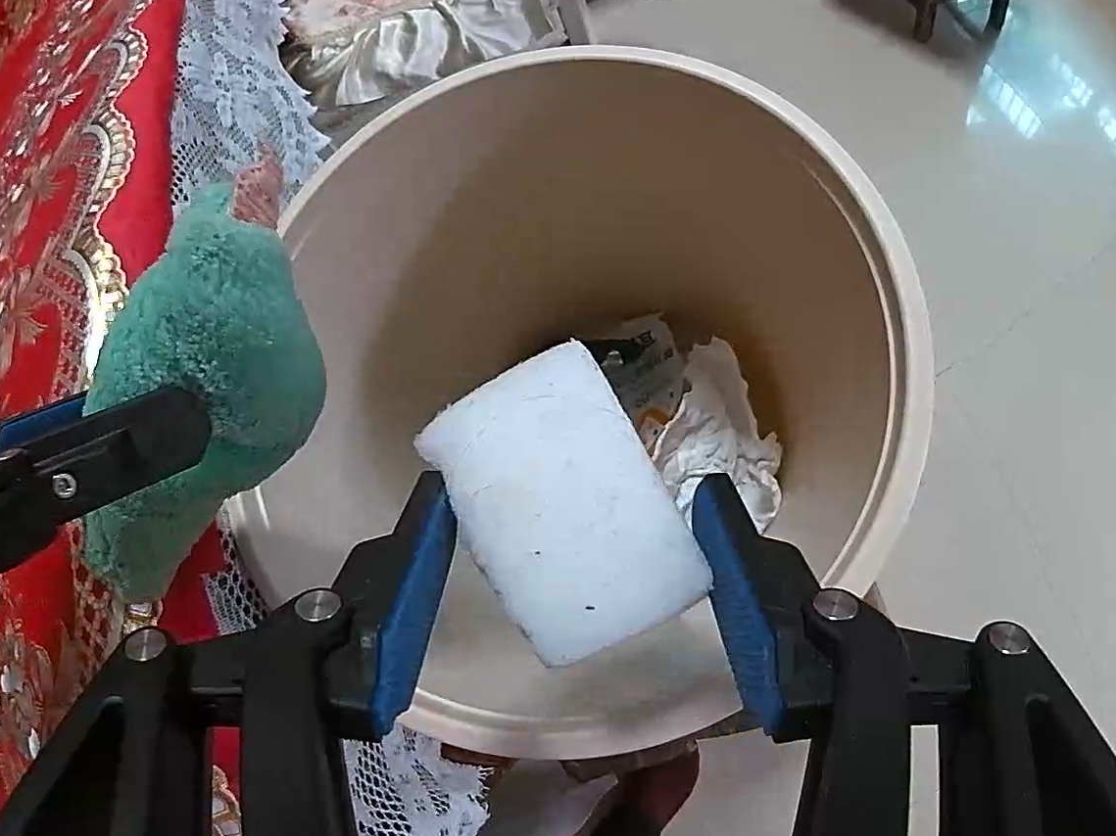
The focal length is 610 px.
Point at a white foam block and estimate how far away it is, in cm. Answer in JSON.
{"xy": [567, 519], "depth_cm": 10.4}
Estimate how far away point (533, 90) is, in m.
0.249
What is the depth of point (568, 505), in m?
0.105
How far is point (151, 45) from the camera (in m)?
0.300
